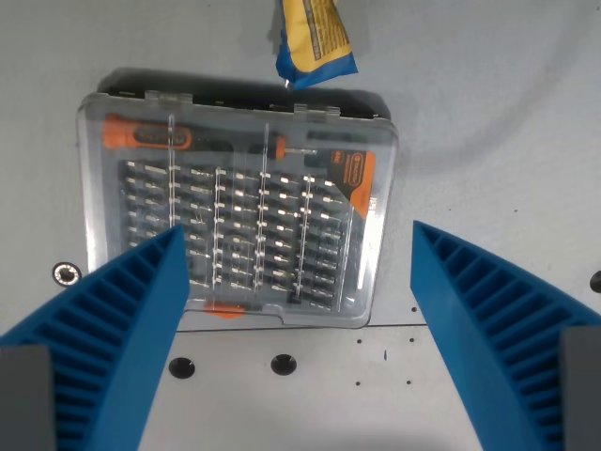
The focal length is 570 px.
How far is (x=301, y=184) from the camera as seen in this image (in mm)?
317

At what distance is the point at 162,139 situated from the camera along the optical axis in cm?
30.6

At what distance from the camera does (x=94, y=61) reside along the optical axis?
30.7 centimetres

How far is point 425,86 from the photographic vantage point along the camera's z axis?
31.7cm

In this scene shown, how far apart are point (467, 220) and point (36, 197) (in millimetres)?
260

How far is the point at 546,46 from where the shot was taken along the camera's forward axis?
1.014 feet

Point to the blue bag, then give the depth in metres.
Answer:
[315, 42], 0.277 metres

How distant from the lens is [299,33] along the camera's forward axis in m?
0.28

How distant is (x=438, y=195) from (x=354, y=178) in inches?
2.45

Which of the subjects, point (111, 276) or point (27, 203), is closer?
point (111, 276)

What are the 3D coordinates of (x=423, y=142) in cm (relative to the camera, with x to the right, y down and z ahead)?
(7.0, -5.2, 33.0)

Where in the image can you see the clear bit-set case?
(239, 197)

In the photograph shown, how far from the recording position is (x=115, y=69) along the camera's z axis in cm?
30.9

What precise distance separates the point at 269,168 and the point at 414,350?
0.17 metres

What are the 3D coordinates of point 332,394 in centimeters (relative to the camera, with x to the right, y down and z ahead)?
(2.1, 11.6, 40.7)

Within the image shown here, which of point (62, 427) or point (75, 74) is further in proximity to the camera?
point (75, 74)

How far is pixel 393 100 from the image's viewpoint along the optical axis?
0.32 meters

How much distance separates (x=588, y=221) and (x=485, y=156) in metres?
0.08
